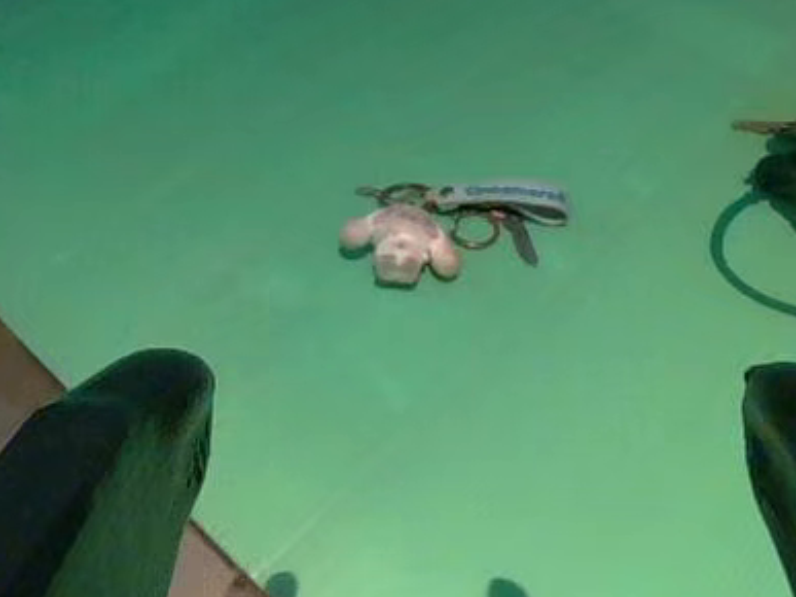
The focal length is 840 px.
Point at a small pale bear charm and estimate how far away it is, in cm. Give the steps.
Location: (408, 239)
Edges: (391, 207), (406, 284)
Span in the image = √((406 − 391)² + (284 − 207)²) = 78 px
Real span ≈ 3.4 cm
Depth = focal length × real span / span in the image = 840 × 3.4 / 78 = 36.6 cm
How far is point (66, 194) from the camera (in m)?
0.398
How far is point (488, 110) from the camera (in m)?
0.427
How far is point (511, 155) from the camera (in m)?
0.406
